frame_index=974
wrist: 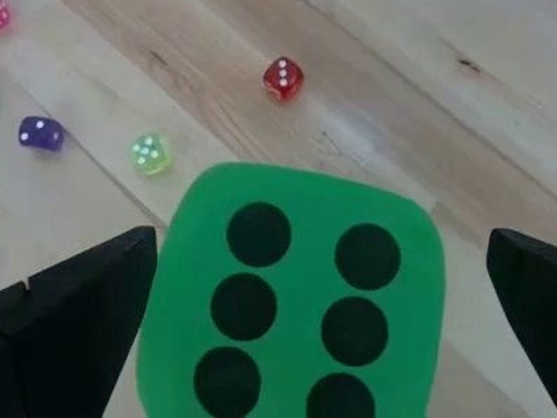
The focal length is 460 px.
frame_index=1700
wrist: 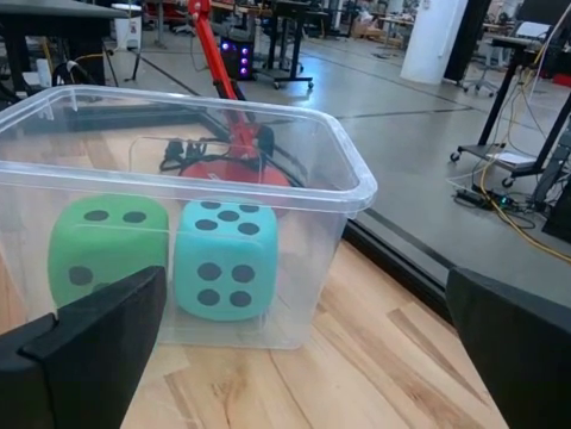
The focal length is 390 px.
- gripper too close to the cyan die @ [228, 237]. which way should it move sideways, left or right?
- Right.
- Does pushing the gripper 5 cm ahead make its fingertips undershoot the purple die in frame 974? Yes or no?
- Yes.
